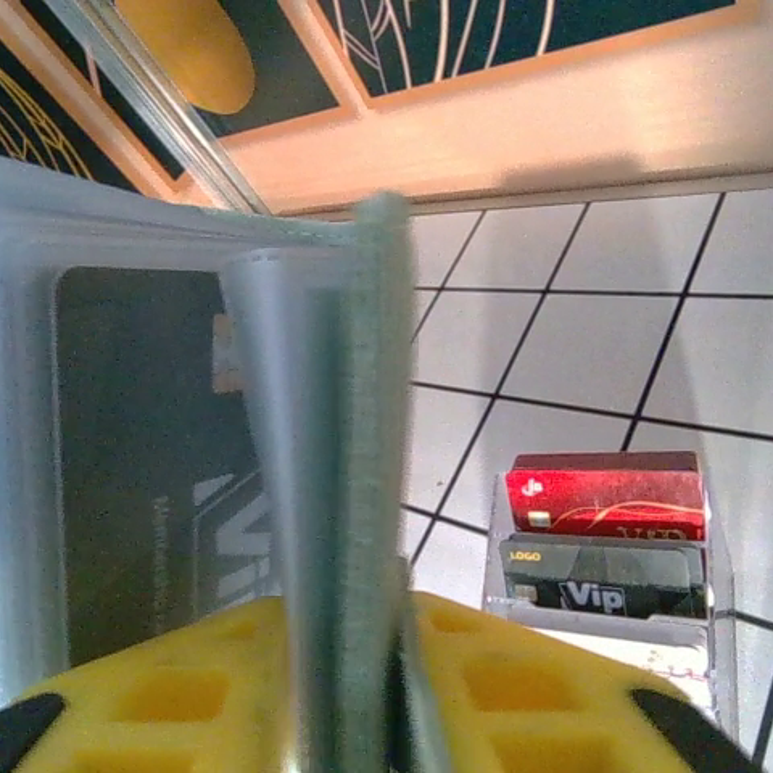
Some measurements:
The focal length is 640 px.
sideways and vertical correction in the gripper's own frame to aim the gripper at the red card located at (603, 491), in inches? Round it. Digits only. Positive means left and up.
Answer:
[-5, -4]
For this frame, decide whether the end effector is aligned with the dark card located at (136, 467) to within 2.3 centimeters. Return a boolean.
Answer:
False
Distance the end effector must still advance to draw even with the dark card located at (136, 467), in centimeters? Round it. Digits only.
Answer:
2
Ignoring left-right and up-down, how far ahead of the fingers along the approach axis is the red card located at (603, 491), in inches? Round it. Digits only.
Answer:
7
